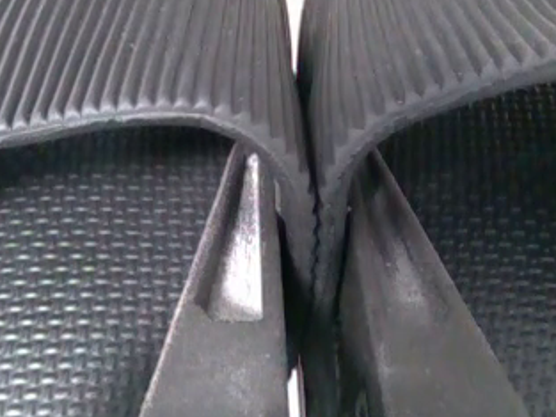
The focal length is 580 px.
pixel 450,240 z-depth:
6.1in.
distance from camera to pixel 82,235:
6.2in.
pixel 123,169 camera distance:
6.4in.
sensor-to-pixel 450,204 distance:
6.2in.
